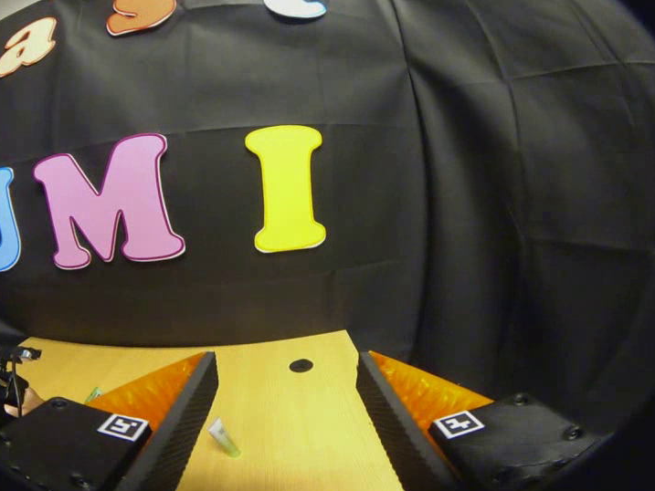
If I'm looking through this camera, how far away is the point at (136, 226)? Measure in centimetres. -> 54 cm
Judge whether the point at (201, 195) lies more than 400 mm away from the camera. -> yes
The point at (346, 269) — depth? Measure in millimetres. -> 731 mm
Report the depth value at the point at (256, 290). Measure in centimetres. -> 67 cm
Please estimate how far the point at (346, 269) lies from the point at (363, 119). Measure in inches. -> 17 in
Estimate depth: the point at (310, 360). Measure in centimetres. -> 66 cm
